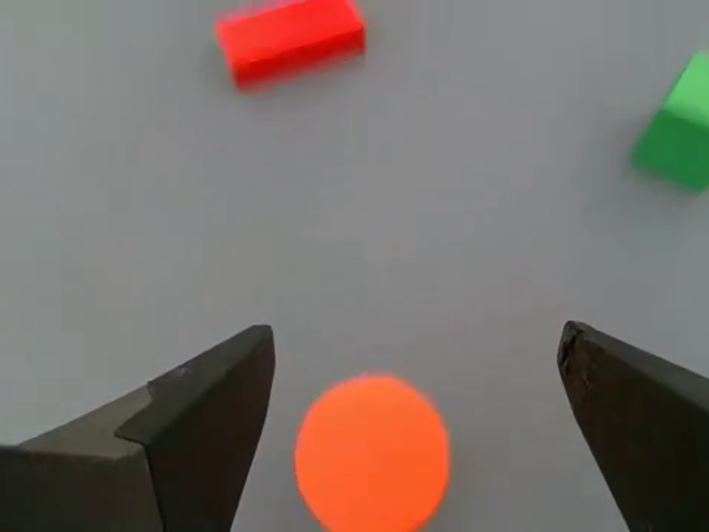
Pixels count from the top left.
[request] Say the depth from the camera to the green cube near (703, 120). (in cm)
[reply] 15.2 cm
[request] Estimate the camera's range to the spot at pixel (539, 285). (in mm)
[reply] 161 mm
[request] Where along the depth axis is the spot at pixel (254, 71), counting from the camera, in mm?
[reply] 203 mm
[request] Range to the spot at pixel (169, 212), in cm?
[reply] 18.5 cm
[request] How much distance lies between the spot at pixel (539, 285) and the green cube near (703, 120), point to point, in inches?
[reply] 3.0 in
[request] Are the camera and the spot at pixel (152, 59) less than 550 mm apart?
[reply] yes
